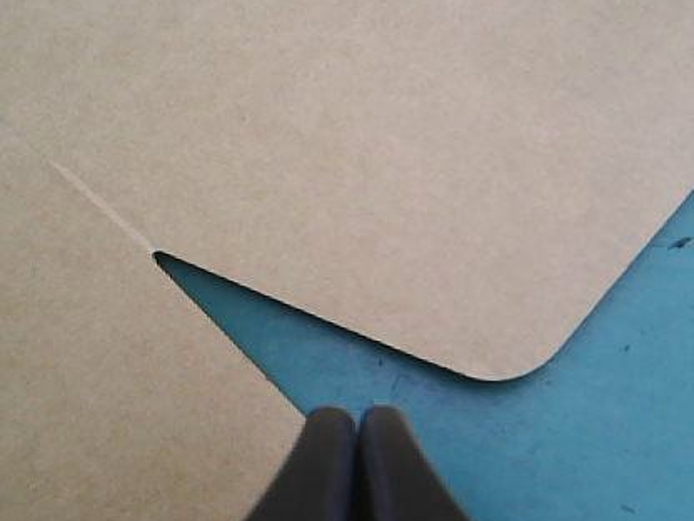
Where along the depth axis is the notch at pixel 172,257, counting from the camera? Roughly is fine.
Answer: 0.22 m
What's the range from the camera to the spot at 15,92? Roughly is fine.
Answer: 0.24 m
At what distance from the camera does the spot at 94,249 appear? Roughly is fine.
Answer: 0.23 m
